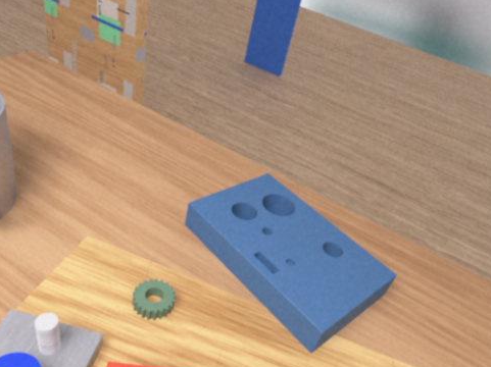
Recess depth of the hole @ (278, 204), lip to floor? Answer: 2.4 cm.
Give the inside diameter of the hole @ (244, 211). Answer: 2.5 cm.
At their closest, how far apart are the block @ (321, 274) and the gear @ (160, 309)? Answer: 5.9 cm.
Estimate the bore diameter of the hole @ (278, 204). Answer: 3.4 cm.
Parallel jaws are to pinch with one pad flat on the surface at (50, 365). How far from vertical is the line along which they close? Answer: 0 degrees.
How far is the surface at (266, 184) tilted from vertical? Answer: 90 degrees.
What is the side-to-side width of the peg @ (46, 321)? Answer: 1.3 cm.
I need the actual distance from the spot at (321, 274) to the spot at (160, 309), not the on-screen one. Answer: 13.5 cm.
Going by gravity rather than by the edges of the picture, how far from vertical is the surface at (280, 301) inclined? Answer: 1 degree.
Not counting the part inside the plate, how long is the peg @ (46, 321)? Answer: 2.8 cm.
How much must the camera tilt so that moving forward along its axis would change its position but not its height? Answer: 35 degrees.
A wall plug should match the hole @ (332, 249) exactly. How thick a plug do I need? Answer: 1.9 cm.
